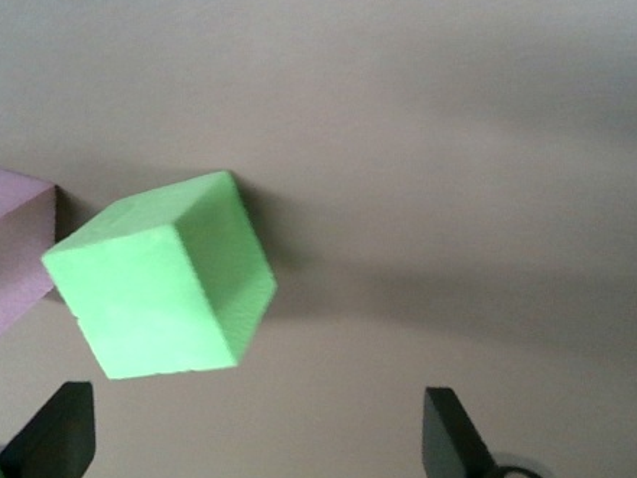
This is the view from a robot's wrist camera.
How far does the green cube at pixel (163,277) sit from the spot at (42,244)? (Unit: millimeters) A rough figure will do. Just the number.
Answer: 100
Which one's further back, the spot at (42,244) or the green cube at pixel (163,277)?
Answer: spot at (42,244)
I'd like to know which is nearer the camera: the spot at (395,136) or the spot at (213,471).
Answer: spot at (395,136)
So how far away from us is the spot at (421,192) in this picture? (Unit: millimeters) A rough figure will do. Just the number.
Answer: 234
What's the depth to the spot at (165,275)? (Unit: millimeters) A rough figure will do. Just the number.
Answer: 199
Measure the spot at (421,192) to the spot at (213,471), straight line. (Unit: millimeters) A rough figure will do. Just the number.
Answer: 207
